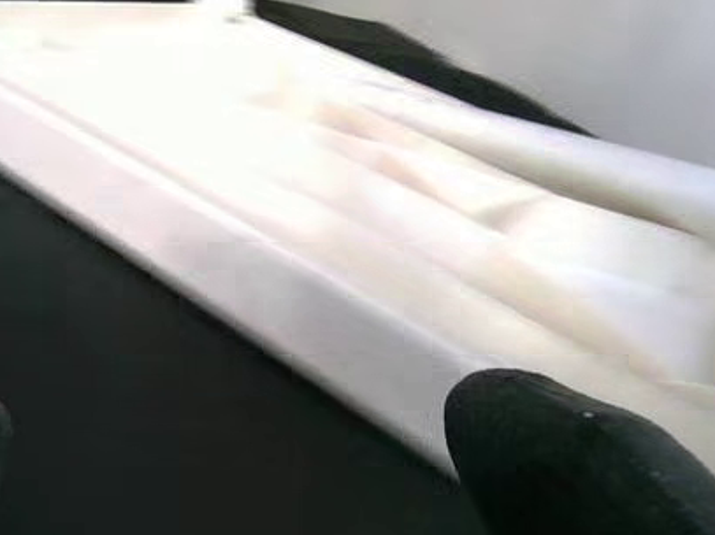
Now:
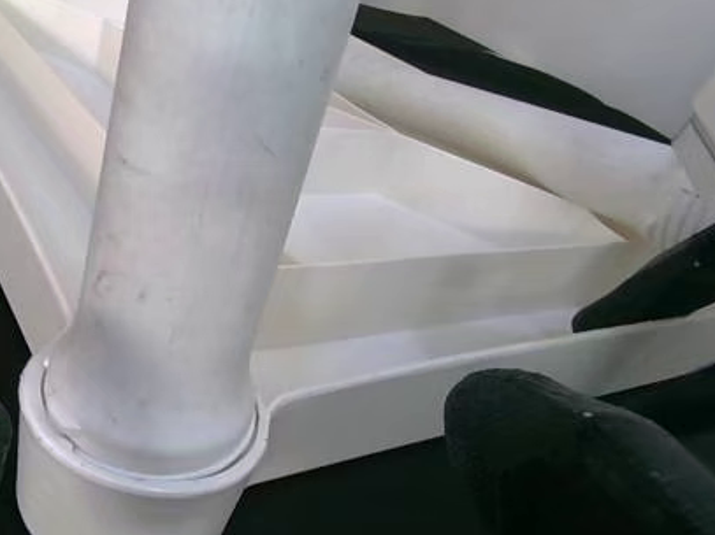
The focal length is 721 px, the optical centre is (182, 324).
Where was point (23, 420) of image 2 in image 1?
out of view
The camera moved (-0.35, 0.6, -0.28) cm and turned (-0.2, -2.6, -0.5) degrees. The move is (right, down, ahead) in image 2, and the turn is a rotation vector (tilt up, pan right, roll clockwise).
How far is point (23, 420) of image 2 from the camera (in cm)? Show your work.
Match in image 1: out of view, so can't triangulate
Depth by eye ≈ 15.1 cm
